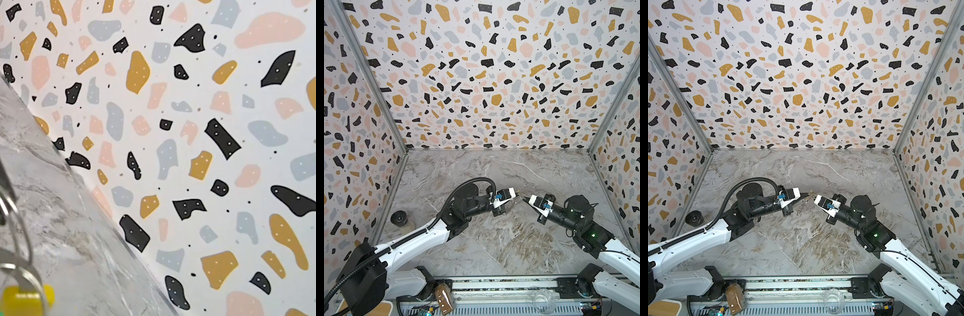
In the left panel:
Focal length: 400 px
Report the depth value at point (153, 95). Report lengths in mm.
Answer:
Approximately 687 mm.
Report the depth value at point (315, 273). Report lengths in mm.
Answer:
Approximately 610 mm.
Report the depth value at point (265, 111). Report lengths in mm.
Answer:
Approximately 626 mm.
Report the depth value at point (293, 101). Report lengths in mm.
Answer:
Approximately 614 mm.
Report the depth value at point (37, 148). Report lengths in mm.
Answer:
Approximately 690 mm.
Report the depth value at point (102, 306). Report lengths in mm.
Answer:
Approximately 533 mm.
